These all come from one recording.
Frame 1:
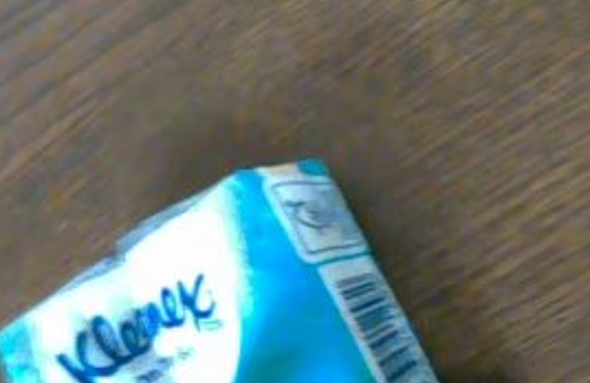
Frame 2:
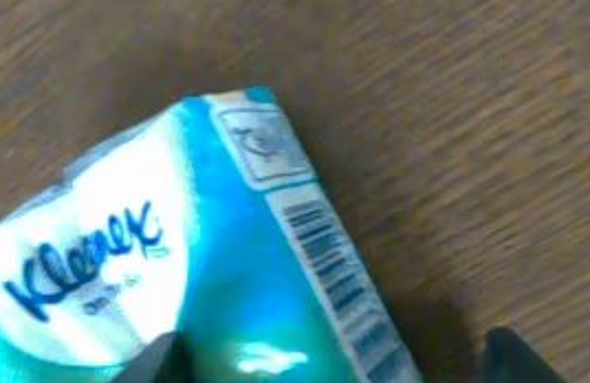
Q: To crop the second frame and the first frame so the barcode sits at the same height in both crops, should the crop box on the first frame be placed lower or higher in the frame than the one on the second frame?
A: lower
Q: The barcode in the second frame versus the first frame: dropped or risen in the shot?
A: risen
